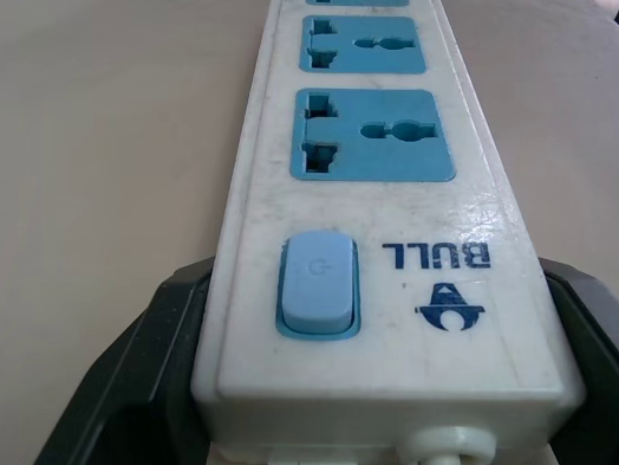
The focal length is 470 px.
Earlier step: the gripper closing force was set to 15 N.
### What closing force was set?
15 N.

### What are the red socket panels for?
They're for plugs, but they're blue, not red.

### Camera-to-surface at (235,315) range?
70 millimeters

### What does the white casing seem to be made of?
It seems to be made of hard plastic.

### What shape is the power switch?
A rounded rectangle.

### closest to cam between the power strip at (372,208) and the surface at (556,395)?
the surface at (556,395)

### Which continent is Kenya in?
Africa.

